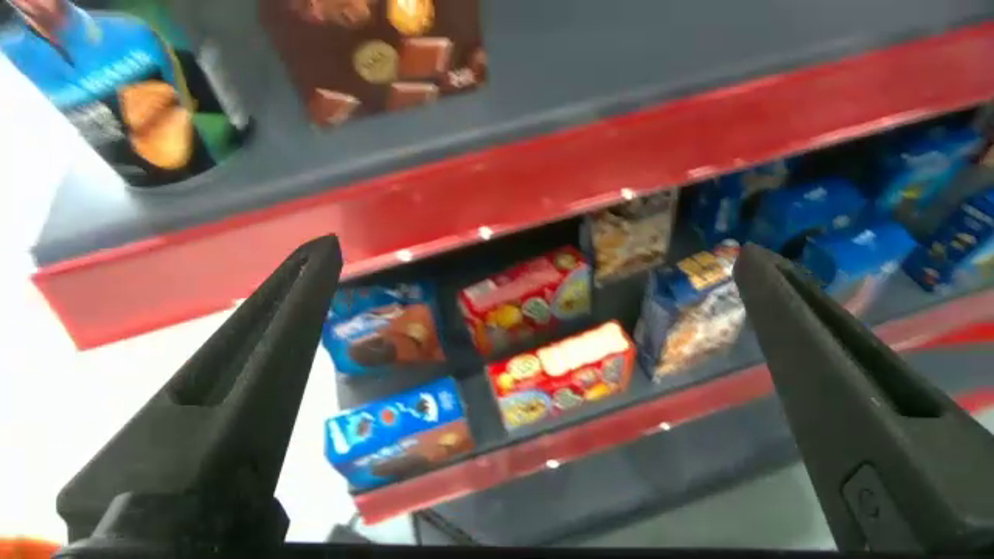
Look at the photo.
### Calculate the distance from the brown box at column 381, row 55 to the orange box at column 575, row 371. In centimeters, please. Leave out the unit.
37.9

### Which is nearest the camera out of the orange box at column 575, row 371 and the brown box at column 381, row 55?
brown box

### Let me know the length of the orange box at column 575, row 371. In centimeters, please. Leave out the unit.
15.4

